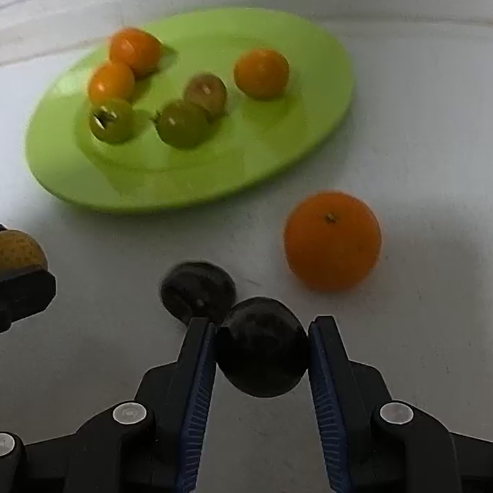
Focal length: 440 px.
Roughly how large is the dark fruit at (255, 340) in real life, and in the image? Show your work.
Actual size ≈ 2.7 cm
Edge pixels: (230, 310), (294, 387)
Apparent size = sqrt((294 - 230)^2 + (387 - 310)^2) = 100 px
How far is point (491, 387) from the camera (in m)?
0.146
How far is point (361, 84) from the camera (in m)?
0.282
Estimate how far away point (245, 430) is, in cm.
15.0
